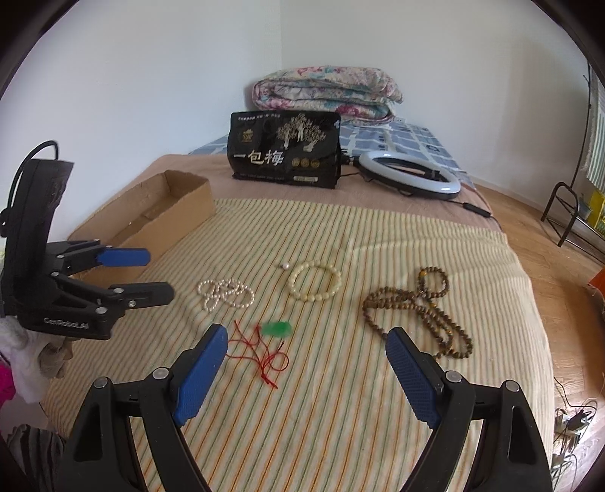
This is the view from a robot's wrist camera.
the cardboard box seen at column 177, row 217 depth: 0.30 metres
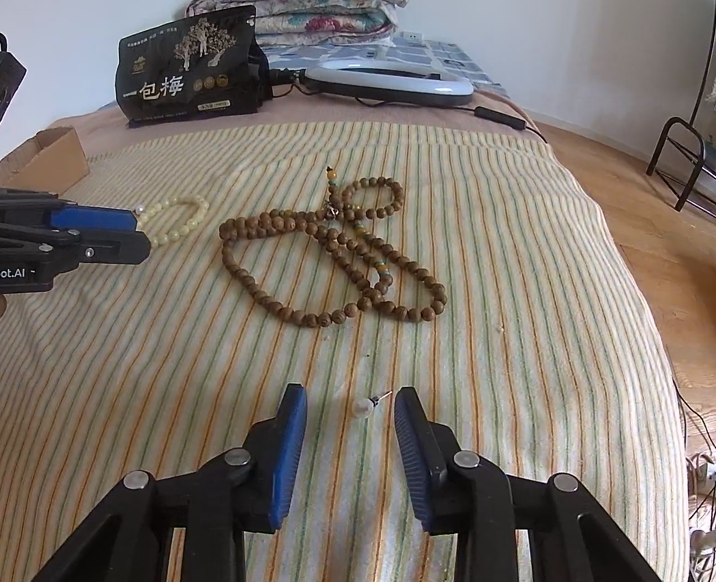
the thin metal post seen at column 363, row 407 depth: 0.13 metres
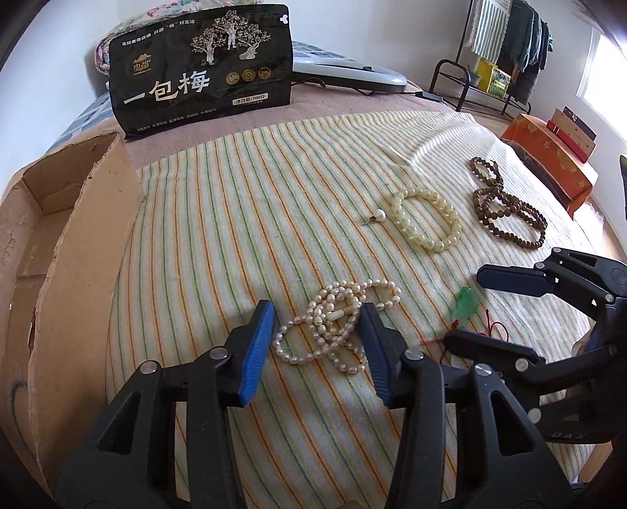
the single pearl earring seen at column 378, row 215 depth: 0.16 metres
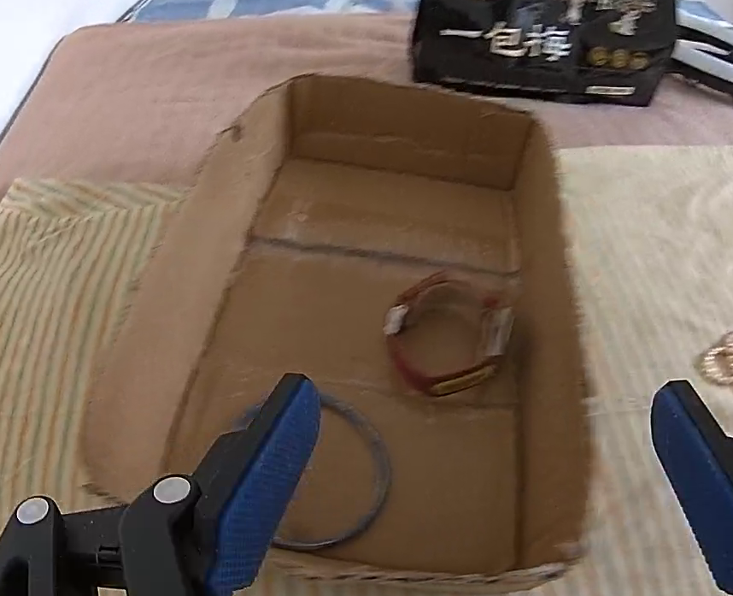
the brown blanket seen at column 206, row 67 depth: 0.44 metres
